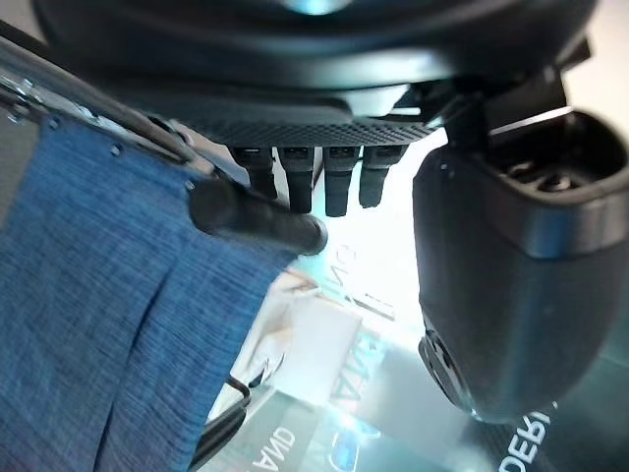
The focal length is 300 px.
Give an estimate of the distance between point (x=428, y=172) and point (x=474, y=360).
A. 21.8 centimeters B. 4.6 centimeters C. 10.0 centimeters
B
Can you measure point (x=208, y=128) to point (x=536, y=293)?
A. 3.9 centimeters B. 7.5 centimeters C. 27.5 centimeters D. 14.3 centimeters
B
Between point (x=436, y=321) and point (x=203, y=345), how far is it?
A. 14.5 centimeters B. 25.0 centimeters C. 43.1 centimeters
B
depth check: point (x=436, y=321) beyond point (x=252, y=72)?
A. No B. Yes
B
Which of these is closer to the viewer: point (x=536, y=293) or point (x=203, y=345)?
A. point (x=536, y=293) B. point (x=203, y=345)
A
depth of point (x=474, y=360)
A. 7.2 centimeters B. 2.2 centimeters C. 1.2 centimeters D. 4.0 centimeters
A
Point (x=428, y=172) — depth?
A. 10.4 centimeters B. 4.2 centimeters C. 6.6 centimeters D. 16.4 centimeters
C
Give me the range from the camera to point (x=208, y=128).
A. 10.3 centimeters B. 2.9 centimeters C. 4.4 centimeters D. 6.8 centimeters
D
